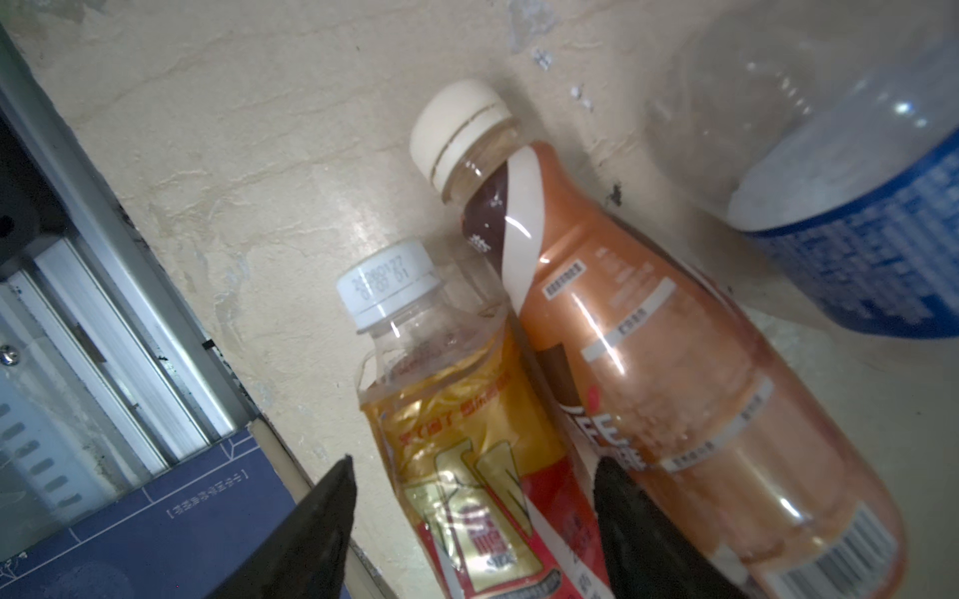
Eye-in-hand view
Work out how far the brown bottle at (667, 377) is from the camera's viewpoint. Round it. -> approximately 0.08 m
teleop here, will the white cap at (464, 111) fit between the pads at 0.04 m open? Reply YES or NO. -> YES
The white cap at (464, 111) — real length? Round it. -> approximately 0.03 m
